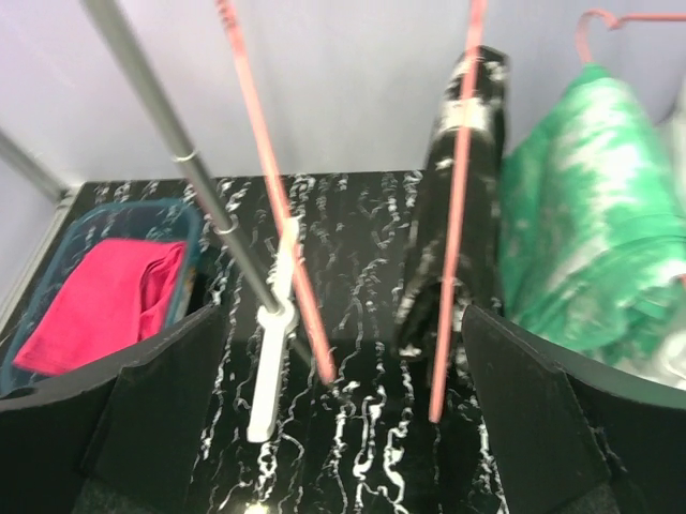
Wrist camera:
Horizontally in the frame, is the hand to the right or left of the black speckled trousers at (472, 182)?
left
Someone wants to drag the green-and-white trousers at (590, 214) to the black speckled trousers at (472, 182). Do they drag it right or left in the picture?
left
